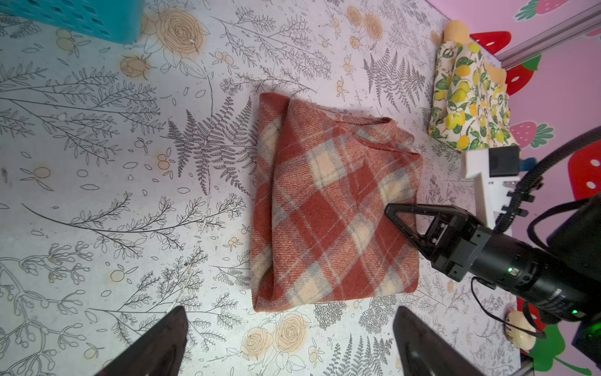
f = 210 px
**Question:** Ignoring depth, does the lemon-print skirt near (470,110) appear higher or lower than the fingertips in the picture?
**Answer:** higher

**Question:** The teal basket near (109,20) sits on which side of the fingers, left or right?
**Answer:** left

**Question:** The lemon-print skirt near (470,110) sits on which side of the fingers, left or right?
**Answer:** right

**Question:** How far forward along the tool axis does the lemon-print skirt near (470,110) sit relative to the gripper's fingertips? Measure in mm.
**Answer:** 312 millimeters

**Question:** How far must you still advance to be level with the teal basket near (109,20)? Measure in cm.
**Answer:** 12.6 centimeters

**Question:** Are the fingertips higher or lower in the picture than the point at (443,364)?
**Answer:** higher

